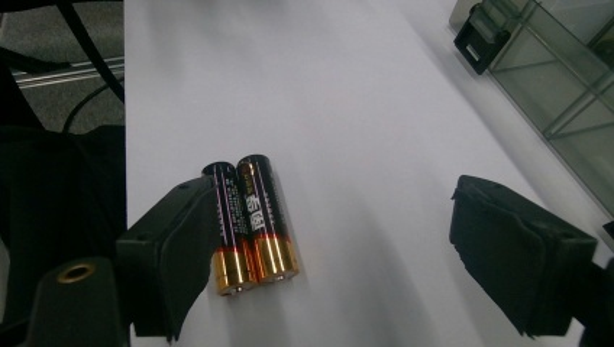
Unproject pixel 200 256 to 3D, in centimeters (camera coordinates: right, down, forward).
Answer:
(-2.7, 2.1, 8.1)

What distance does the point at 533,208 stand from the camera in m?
0.071

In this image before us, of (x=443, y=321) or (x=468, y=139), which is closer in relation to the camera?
(x=443, y=321)

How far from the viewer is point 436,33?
197 mm

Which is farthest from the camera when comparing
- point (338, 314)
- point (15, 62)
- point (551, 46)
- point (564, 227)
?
point (15, 62)

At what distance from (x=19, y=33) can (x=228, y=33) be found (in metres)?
1.429

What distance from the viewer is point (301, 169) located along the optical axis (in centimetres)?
14.1

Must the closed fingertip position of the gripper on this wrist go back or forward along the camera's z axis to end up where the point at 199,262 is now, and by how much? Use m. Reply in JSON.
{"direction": "back", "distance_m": 0.032}

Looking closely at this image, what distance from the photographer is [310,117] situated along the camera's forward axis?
0.516 feet

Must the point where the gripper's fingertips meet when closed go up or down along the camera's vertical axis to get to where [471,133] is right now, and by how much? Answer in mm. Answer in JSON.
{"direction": "up", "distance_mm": 29}

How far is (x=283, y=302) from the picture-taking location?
0.112 meters

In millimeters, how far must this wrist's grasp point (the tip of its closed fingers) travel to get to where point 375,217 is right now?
29

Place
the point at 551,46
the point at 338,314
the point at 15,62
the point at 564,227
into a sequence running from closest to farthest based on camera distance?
1. the point at 564,227
2. the point at 338,314
3. the point at 551,46
4. the point at 15,62

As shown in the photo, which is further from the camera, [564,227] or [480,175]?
[480,175]

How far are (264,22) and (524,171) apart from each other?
0.167 metres

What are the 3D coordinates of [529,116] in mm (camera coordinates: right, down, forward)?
(114, -30, 159)

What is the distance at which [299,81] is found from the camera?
0.559 feet

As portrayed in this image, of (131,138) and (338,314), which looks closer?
(338,314)

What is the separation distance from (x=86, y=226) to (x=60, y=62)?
3.820 feet

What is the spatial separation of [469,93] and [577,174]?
0.063 meters

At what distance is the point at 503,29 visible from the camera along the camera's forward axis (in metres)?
0.152

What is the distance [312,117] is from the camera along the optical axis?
0.516 feet

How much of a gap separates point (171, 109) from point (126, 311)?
0.393ft

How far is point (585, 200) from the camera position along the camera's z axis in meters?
0.138

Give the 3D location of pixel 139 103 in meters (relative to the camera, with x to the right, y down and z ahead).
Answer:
(-0.084, -0.036, 0.158)

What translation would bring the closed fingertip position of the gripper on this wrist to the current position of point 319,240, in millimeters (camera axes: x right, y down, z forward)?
(-4, 18, 12)

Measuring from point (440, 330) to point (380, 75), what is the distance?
0.420 feet
